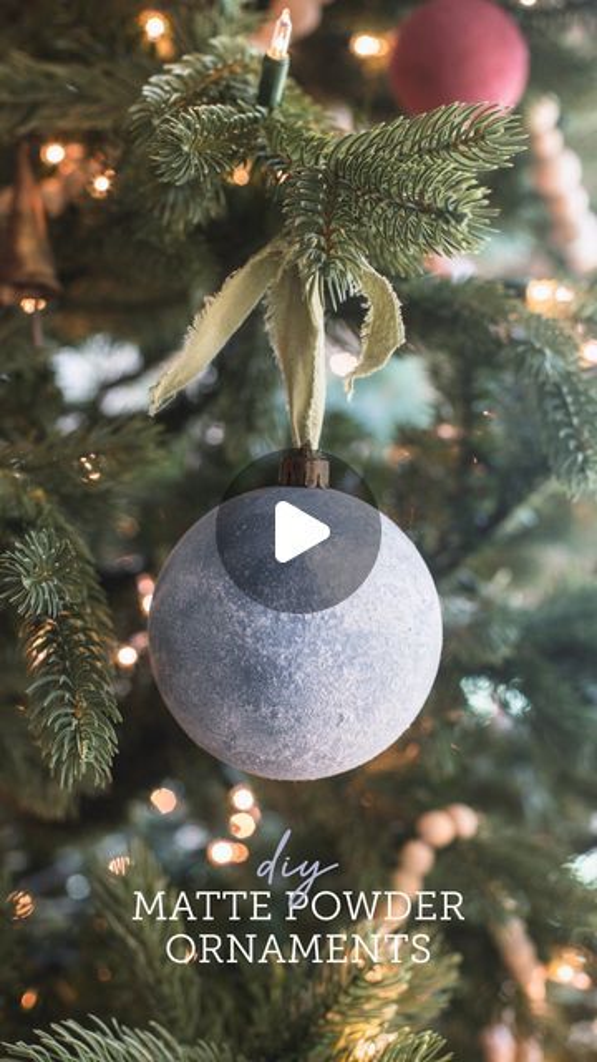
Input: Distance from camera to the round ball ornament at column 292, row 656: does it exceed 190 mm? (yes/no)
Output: yes
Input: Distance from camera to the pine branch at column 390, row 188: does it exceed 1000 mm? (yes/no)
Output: no
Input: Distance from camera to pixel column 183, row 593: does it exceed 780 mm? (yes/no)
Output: no
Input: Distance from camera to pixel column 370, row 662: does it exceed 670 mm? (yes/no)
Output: no
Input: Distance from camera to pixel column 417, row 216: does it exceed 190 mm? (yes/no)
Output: yes
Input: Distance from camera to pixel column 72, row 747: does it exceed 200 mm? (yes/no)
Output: yes
